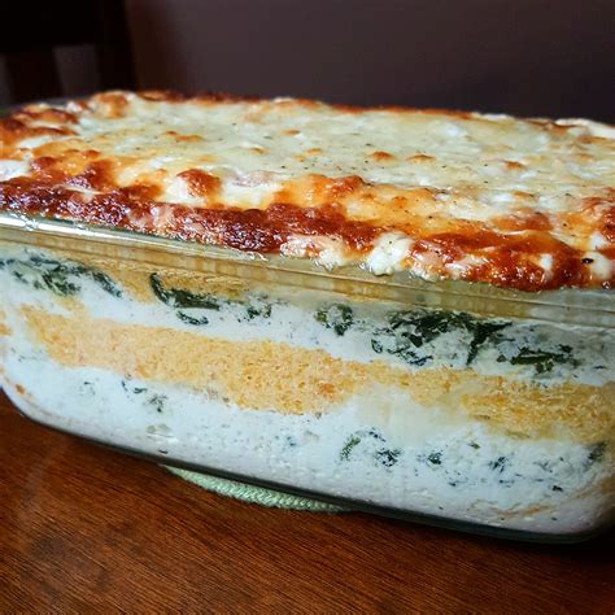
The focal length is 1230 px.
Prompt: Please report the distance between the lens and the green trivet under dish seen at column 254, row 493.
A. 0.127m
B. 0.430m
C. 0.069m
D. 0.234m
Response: B.

